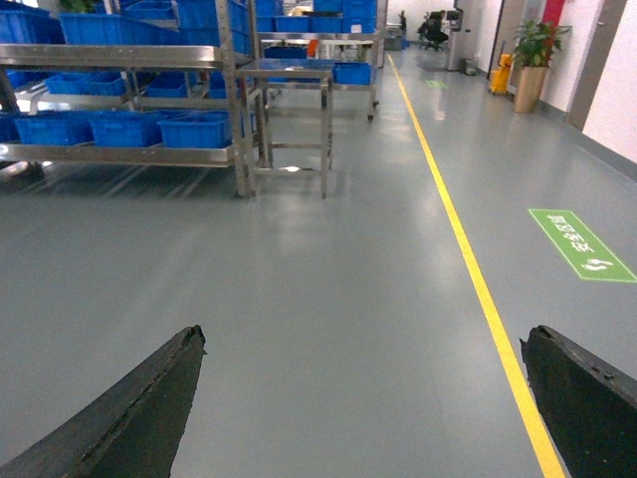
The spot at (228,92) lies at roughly 2259 mm from the camera.
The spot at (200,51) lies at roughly 2050 mm from the camera.
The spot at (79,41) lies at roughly 2129 mm from the camera.
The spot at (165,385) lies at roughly 79 mm from the camera.
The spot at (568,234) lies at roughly 2256 mm from the camera.
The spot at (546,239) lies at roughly 2203 mm from the camera.
